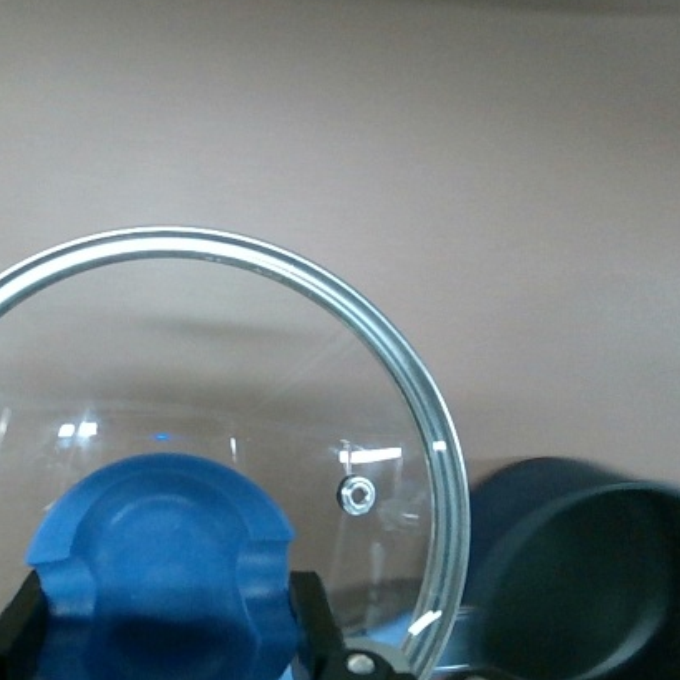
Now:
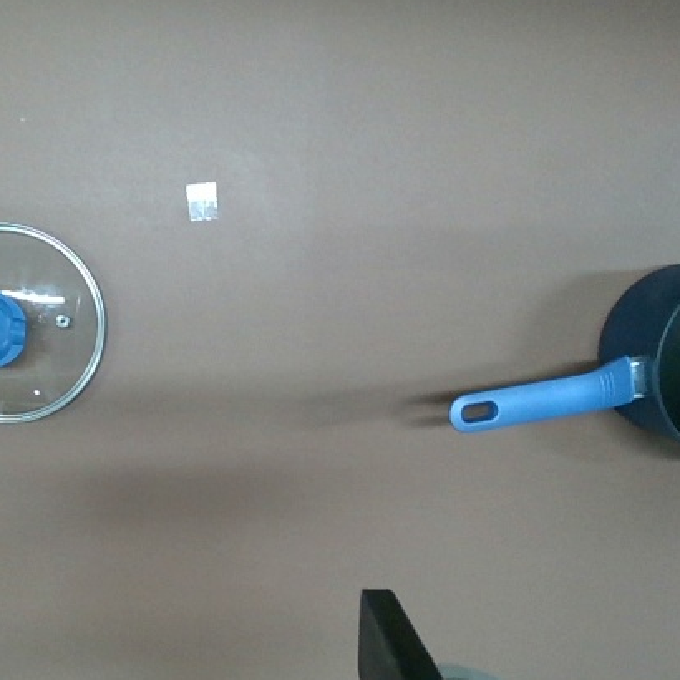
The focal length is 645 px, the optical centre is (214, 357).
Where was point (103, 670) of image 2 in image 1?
out of view
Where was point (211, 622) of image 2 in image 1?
out of view
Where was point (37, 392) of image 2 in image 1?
out of view
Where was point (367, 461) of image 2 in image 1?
out of view
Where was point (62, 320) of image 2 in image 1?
out of view
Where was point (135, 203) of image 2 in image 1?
out of view
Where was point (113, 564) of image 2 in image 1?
out of view
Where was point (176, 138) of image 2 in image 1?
out of view
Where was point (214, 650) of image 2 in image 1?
out of view
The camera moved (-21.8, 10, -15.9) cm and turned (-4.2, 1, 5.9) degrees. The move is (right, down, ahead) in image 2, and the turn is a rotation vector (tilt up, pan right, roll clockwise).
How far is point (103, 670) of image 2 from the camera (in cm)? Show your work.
Match in image 1: out of view, so can't triangulate
Depth ~ 60.3 cm
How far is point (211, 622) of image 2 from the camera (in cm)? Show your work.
Match in image 1: out of view, so can't triangulate
Depth ~ 60.1 cm
